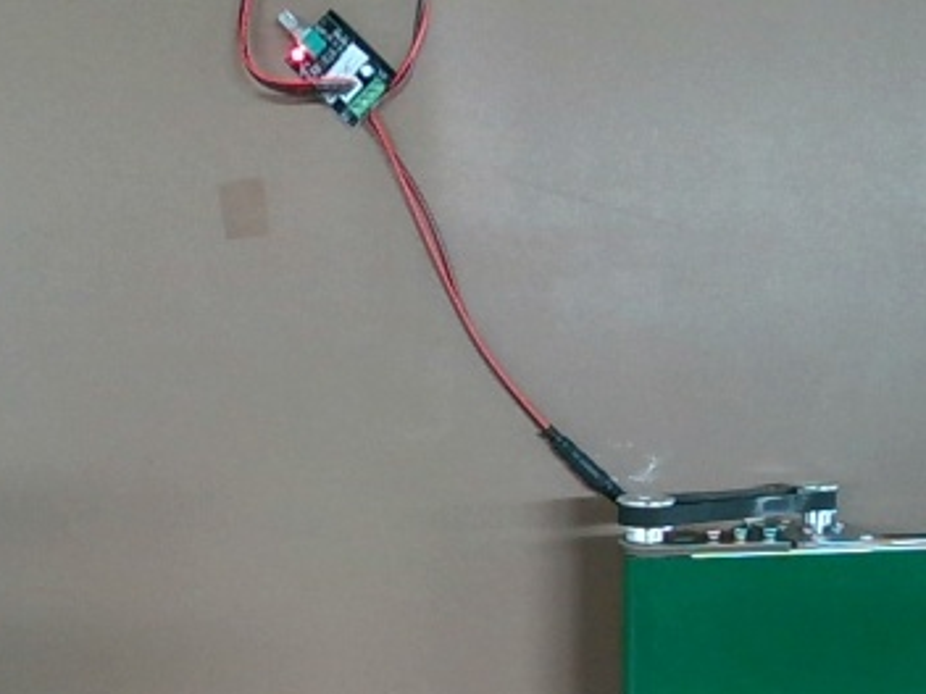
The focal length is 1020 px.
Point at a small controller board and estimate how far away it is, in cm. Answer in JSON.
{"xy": [327, 51], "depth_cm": 51.5}
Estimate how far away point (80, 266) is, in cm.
53.7
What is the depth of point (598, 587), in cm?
56.9
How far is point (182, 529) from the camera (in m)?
0.558
